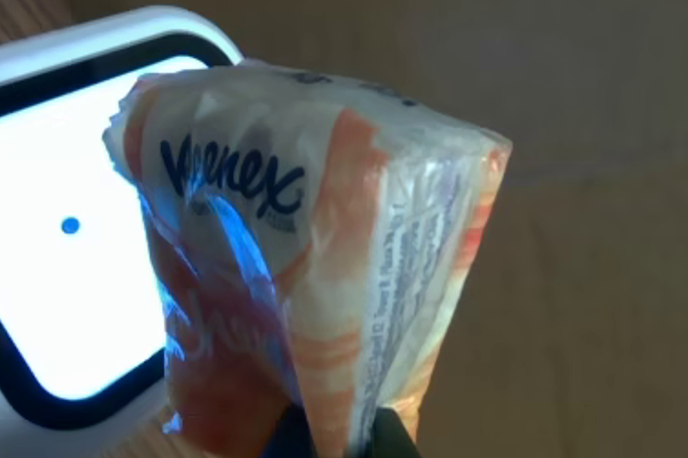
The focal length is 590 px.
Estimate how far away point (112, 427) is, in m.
0.127
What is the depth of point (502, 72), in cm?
19.0
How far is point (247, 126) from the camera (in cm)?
7.4
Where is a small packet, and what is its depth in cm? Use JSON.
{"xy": [316, 187], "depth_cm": 6.9}
